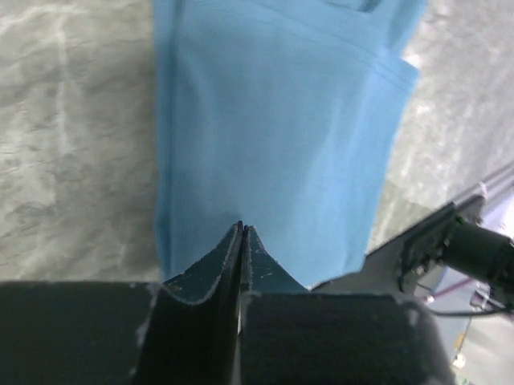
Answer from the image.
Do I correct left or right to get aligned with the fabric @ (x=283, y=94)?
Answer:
right
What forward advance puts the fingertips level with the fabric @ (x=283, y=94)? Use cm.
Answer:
6.3
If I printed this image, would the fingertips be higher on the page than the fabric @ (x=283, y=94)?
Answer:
no
